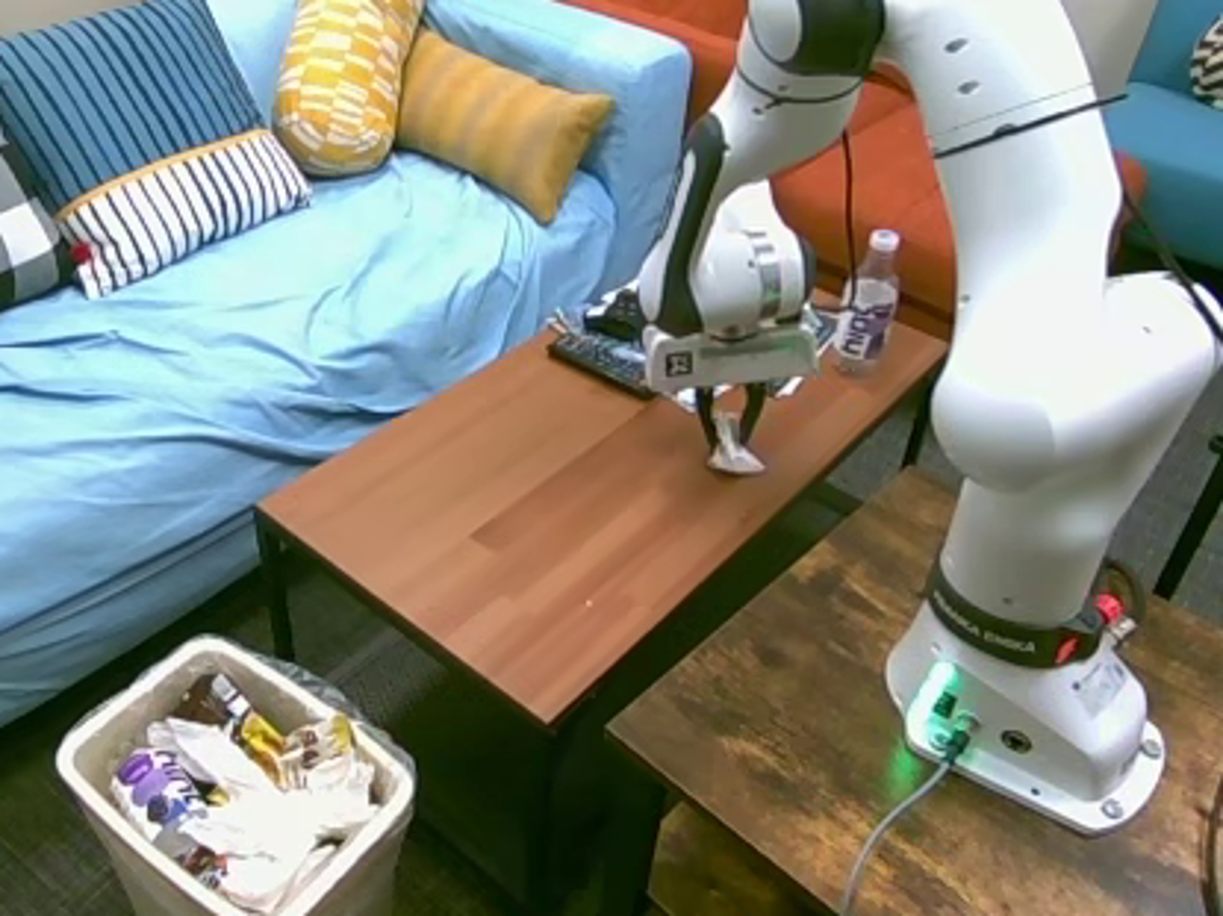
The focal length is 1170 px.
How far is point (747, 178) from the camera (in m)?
1.05
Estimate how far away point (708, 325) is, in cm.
117.0
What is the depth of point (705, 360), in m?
1.35
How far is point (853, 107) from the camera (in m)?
1.01
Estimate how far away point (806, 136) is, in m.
1.02
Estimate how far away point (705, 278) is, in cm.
114.3
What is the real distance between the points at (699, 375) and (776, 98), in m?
0.42
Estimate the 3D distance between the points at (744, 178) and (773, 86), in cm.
8.9
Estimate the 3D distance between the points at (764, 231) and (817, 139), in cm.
17.7
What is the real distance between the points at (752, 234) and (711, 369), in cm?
21.0
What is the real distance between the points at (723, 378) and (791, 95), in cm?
43.8
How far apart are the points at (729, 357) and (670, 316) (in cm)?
20.2
